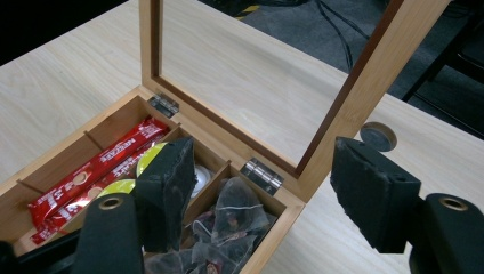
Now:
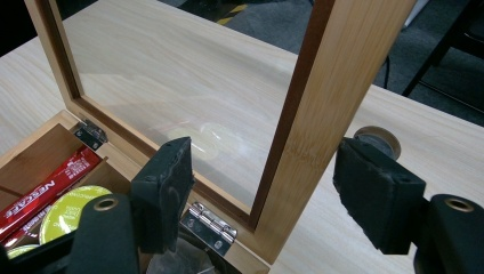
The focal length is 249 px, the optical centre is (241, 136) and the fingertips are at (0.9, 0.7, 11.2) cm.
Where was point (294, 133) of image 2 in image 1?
[344, 105]
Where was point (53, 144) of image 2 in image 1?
[130, 111]
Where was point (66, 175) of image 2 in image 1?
[143, 135]
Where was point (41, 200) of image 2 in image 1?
[127, 151]
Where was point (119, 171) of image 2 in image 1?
[191, 134]
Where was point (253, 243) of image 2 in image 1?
[296, 187]
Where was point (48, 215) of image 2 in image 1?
[139, 161]
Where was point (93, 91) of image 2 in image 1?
[166, 73]
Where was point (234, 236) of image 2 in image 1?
[280, 184]
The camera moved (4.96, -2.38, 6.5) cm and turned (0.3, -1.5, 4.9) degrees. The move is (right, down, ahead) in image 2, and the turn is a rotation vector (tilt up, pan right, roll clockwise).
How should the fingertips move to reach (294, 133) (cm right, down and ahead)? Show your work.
Same point in image 1: (344, 105)
Lens distortion: small
With the camera's turn undone = (344, 105) rotated by (-0.3, 1.5, -4.9) degrees = (349, 97)
Disparity in x = 349 − 294 = 55 px
Pixels from centre = 349 − 241 = 108 px
Depth = (focal length × move right − pixels from centre × move ahead) / disparity = (249 × 4.96 − 108 × 6.5) / 55 = (1235.04 − 702) / 55 = 533.04 / 55 = 9.7 cm
Right of the camera = (x − centre x) × depth / focal length = (294 − 241) × 9.7 / 249 = 2.1 cm
Down from the camera = (y − centre y) × depth / focal length = (133 − 136) × 9.7 / 249 = -0.1 cm
Offset = (right, down, depth) − fingertips = (2.1, -0.1, 9.7) − (0.9, 0.7, 11.2) = (1.2, -0.8, -1.5) cm
Between the fingers? maybe
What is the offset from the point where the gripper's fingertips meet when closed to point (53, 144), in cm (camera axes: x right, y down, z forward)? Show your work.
Same point in image 1: (130, 111)
Lens distortion: small
With the camera's turn undone = (130, 111) rotated by (-0.3, 1.5, -4.9) degrees = (136, 122)
Disparity in x = 136 − 53 = 83 px
Pixels from centre = 136 − 241 = -105 px
Depth = (focal length × move right − pixels from centre × move ahead) / disparity = (249 × 4.96 − (-105) × 6.5) / 83 = (1235.04 − (-682.5)) / 83 = 1917.54 / 83 = 23.1 cm
Right of the camera ≈ -17.7 cm
Down from the camera ≈ 0.7 cm
Offset = (right, down, depth) − fingertips = (-17.7, 0.7, 23.1) − (0.9, 0.7, 11.2) = (-18.6, 0.0, 11.9) cm
Between the fingers? no
